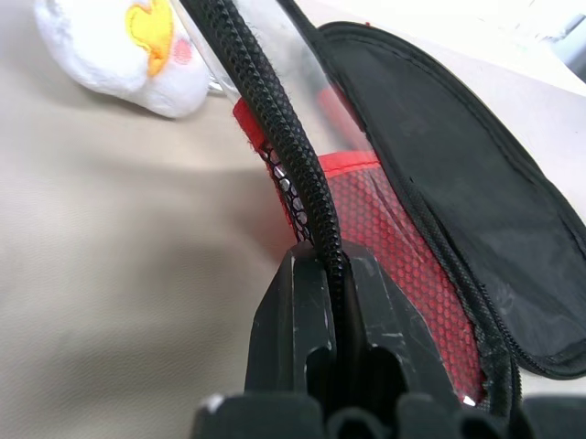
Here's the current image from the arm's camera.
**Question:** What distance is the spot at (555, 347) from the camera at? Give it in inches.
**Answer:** Approximately 7.6in

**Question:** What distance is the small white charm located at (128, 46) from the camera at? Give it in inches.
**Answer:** Approximately 6.0in

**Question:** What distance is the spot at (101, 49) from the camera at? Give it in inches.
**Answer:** Approximately 5.9in

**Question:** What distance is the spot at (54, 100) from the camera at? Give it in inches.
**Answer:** Approximately 6.9in

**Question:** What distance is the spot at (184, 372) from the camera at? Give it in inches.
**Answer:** Approximately 4.8in

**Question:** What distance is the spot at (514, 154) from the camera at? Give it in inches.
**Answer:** Approximately 12.1in

